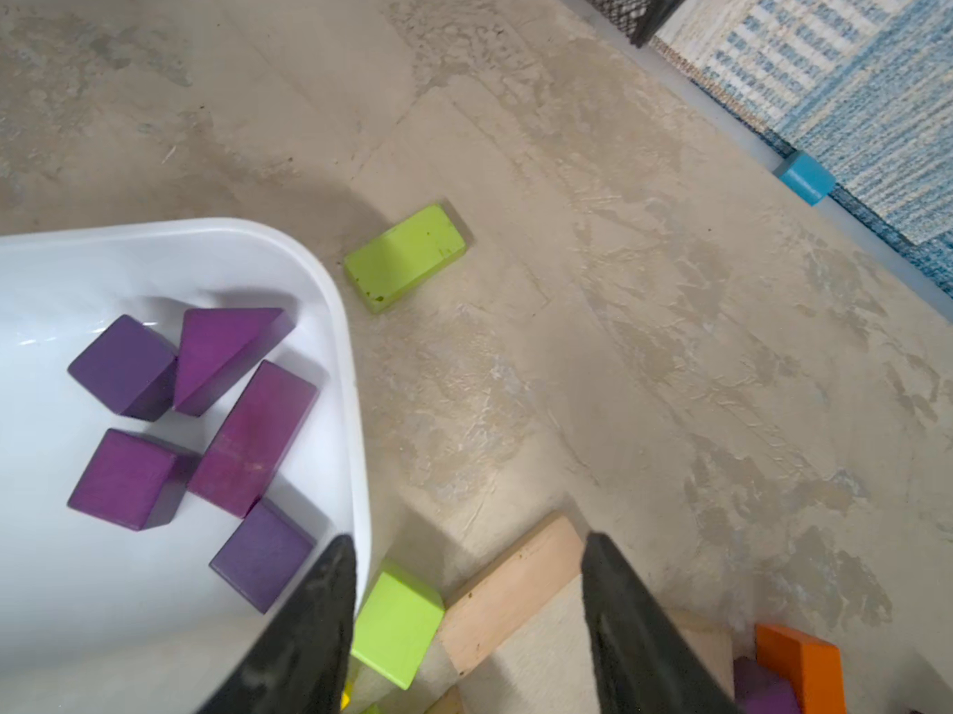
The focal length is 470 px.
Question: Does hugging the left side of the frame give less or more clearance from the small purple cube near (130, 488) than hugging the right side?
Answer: less

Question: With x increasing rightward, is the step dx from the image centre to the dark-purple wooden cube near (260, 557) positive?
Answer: no

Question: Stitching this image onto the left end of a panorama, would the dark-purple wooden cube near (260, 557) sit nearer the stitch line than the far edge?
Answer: no

